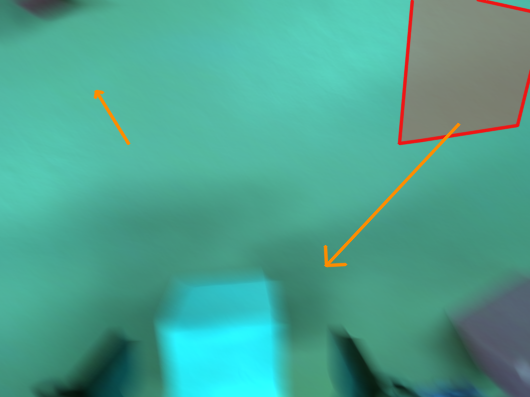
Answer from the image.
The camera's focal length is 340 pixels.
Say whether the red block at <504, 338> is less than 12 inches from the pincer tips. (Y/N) Y
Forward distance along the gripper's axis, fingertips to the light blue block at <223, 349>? 0.5 inches
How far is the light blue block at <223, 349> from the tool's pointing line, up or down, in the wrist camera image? 0.5 inches down
